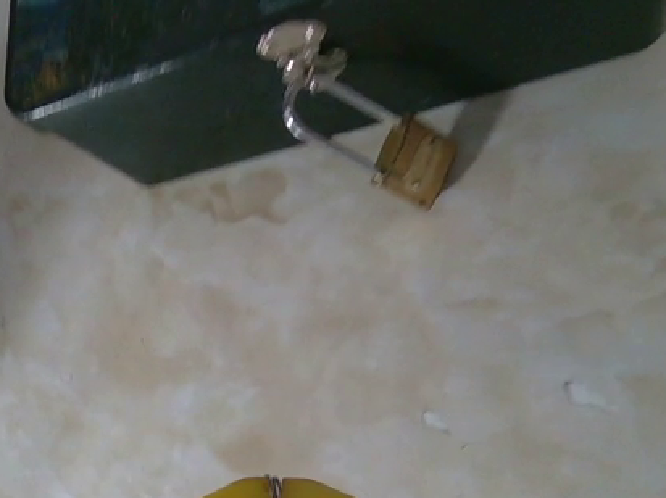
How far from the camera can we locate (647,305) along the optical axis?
0.226 meters

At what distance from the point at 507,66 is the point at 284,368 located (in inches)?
5.82

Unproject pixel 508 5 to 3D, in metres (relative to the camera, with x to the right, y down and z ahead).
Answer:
(0.056, -0.078, 0.211)

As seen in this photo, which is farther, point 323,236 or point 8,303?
point 8,303

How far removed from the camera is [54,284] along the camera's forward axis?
1.042ft

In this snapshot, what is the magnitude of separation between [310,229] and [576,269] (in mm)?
107

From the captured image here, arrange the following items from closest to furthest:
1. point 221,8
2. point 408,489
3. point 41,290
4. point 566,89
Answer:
1. point 221,8
2. point 408,489
3. point 566,89
4. point 41,290

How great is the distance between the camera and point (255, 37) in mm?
208

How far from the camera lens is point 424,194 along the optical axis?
25.1 centimetres

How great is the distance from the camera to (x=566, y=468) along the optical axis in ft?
0.722

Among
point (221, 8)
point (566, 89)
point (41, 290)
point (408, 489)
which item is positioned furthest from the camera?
point (41, 290)

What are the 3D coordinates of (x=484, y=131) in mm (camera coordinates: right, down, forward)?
(60, -47, 262)

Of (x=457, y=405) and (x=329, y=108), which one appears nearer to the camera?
(x=457, y=405)

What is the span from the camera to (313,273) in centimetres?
27.1

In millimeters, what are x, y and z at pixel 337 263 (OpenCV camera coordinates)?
(2, 6, 269)

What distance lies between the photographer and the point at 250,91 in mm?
238

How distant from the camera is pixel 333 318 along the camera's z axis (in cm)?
26.2

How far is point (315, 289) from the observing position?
0.269m

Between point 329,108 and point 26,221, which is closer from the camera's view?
point 329,108

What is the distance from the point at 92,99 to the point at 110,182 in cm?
10.0

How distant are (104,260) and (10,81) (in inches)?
3.99

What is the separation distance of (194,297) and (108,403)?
0.216 feet

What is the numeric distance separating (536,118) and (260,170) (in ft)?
0.393
